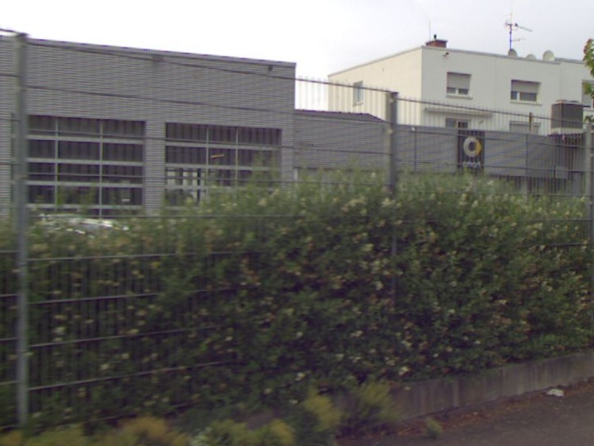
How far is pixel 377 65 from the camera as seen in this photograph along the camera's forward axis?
5133 cm

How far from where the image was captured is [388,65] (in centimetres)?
5010

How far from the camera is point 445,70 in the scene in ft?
154

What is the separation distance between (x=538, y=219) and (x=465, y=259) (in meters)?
0.98

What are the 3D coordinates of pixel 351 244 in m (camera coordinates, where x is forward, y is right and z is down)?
(5.30, 0.34, 0.13)

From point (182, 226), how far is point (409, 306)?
1.70m

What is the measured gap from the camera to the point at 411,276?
5.57 m

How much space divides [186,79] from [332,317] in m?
24.0

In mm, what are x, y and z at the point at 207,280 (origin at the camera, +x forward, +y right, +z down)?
(4672, -495, 311)

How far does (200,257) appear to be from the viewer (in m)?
4.73

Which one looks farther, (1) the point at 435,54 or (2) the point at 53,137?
(1) the point at 435,54

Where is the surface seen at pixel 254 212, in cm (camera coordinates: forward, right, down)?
(500, -25, -6)

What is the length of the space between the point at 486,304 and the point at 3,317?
3.44 metres

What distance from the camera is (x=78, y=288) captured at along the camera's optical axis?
167 inches

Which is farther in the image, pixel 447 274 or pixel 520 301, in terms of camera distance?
pixel 520 301

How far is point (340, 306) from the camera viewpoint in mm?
5160

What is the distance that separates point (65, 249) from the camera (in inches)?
168

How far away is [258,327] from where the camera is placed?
15.9 feet

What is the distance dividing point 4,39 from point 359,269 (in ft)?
76.8

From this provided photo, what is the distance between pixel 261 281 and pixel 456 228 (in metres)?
1.59

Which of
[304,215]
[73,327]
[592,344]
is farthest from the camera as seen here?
[592,344]

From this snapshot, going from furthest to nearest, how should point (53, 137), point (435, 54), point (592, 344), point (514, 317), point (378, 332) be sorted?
point (435, 54) → point (53, 137) → point (592, 344) → point (514, 317) → point (378, 332)

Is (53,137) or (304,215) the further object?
(53,137)
